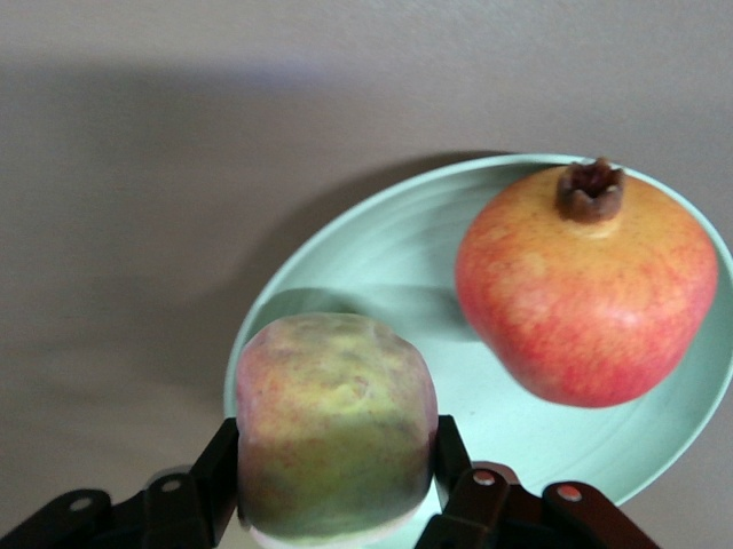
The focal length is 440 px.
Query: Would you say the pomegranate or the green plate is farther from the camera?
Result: The green plate lies farther out.
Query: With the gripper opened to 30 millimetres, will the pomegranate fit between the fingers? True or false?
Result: false
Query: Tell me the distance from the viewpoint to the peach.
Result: It's about 118 millimetres away.
